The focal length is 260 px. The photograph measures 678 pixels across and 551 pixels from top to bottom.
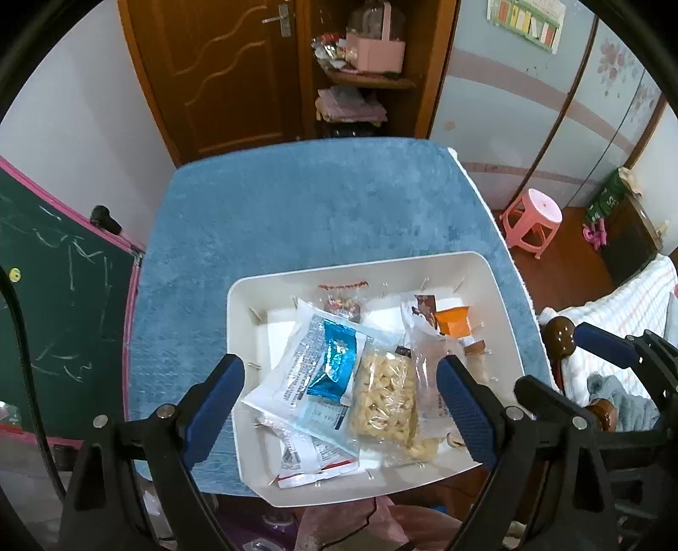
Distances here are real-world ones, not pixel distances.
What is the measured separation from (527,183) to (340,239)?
4.747 ft

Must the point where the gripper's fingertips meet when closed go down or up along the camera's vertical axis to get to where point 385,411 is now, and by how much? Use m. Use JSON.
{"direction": "down", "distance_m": 0.082}

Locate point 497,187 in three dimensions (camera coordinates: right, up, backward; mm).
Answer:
(893, 552, -1175)

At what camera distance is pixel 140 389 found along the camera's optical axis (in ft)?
0.95

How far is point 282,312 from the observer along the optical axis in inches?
13.58

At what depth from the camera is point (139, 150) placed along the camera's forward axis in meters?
0.89

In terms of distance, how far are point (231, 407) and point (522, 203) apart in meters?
1.71

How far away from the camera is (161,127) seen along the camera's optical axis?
3.394 feet

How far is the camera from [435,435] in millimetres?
210

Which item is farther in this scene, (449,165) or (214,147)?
(214,147)

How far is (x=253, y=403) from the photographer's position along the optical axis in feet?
0.77

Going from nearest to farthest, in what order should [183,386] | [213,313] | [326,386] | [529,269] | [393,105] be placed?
[326,386]
[183,386]
[213,313]
[393,105]
[529,269]

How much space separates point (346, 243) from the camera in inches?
15.79

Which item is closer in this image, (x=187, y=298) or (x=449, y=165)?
(x=187, y=298)

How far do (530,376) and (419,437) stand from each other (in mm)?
140

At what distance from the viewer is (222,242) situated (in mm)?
402

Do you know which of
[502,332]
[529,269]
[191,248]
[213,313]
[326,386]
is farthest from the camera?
[529,269]

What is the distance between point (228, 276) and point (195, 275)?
0.202 feet

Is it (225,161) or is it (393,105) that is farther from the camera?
(393,105)

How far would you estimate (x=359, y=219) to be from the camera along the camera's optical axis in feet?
1.39

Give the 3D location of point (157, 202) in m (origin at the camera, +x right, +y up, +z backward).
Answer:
(-0.991, 0.468, -1.132)

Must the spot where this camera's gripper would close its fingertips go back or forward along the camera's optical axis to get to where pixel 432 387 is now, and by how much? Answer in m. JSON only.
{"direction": "forward", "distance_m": 0.090}

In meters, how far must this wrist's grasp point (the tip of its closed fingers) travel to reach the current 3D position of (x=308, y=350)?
0.13

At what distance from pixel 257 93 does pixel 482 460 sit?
155.5cm

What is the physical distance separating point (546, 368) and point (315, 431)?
0.37 metres

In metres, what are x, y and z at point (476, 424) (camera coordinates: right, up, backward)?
(0.047, -0.047, -0.070)

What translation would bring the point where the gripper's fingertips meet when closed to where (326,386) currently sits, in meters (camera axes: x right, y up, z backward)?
(-0.010, -0.058, -0.101)
